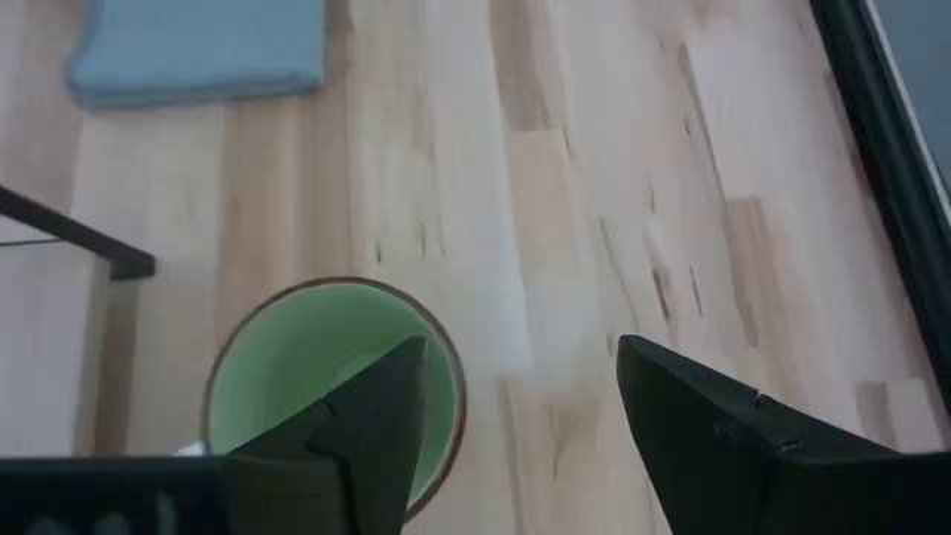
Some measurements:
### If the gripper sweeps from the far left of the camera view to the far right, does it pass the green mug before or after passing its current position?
before

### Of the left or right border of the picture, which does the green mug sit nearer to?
left

